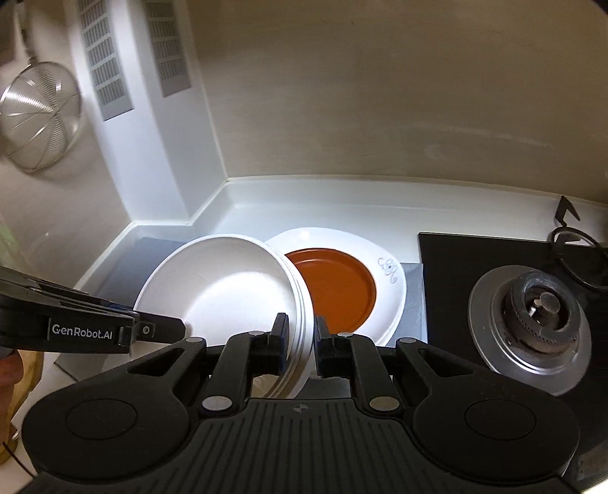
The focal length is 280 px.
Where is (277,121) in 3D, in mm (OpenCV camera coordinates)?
(-42, -228, 445)

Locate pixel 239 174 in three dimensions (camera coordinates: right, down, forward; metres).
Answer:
(-0.123, -0.159, 0.533)

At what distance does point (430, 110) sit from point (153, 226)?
510mm

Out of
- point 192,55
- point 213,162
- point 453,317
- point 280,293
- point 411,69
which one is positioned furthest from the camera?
point 213,162

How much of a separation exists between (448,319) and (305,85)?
39.5 cm

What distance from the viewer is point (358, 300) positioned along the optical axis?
1.055ft

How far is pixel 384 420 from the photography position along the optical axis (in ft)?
0.166

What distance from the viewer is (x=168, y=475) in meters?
0.033

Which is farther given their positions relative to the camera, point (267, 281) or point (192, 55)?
point (192, 55)

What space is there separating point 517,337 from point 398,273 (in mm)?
166

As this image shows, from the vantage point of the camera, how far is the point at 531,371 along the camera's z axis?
21.3cm

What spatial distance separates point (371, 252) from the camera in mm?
359

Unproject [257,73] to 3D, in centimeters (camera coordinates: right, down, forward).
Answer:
(-7.2, -29.7, 39.2)

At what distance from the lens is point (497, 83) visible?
0.988ft

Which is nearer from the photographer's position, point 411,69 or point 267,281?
point 267,281

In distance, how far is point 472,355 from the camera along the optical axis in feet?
0.835

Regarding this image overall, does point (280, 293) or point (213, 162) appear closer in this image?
point (280, 293)

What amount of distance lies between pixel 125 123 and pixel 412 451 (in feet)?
1.566

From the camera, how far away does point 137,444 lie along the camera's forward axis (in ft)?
0.125

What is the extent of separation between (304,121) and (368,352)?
1.424ft

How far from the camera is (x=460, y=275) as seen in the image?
13.50 inches

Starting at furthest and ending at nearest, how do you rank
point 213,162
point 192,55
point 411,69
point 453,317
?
point 213,162 → point 192,55 → point 411,69 → point 453,317

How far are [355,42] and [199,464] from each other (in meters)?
0.465
